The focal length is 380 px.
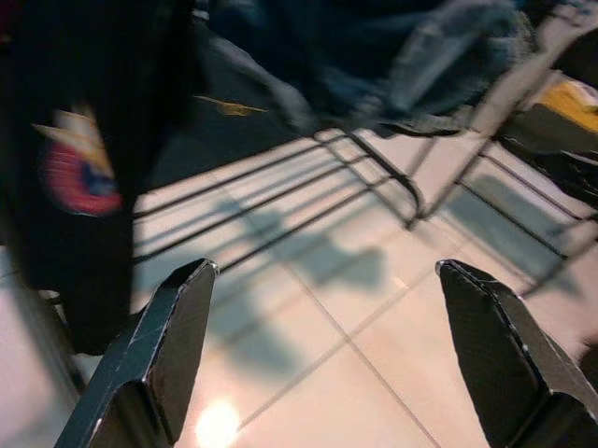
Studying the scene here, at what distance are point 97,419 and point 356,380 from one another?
838 millimetres

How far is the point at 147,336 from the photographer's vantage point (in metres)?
0.072

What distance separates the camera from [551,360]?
0.069 m

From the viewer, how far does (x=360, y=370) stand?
837 millimetres

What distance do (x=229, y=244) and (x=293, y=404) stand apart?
39.1 cm

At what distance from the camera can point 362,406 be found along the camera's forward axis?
795 mm

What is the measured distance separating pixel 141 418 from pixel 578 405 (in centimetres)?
7.7

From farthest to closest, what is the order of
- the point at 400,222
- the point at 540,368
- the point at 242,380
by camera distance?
1. the point at 400,222
2. the point at 242,380
3. the point at 540,368

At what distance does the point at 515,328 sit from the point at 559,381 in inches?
0.51

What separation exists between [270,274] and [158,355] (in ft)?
2.779

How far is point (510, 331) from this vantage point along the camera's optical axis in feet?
0.251

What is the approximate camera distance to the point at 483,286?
0.289ft

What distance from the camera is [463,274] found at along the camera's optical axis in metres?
0.096

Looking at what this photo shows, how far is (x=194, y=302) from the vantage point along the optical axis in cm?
9.2

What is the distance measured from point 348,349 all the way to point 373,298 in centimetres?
14.9

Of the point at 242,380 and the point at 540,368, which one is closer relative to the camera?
the point at 540,368

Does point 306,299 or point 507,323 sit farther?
point 306,299

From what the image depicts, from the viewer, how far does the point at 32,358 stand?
697 mm

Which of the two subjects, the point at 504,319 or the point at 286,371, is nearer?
the point at 504,319

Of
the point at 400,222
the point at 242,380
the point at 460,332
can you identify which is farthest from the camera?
the point at 400,222

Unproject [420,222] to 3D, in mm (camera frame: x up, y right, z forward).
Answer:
(-2, 355, 1127)

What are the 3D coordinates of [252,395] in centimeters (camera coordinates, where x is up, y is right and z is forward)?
(-35.1, -9.8, 75.9)

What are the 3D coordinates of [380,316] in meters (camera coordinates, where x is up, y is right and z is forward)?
(-0.232, 0.194, 0.919)
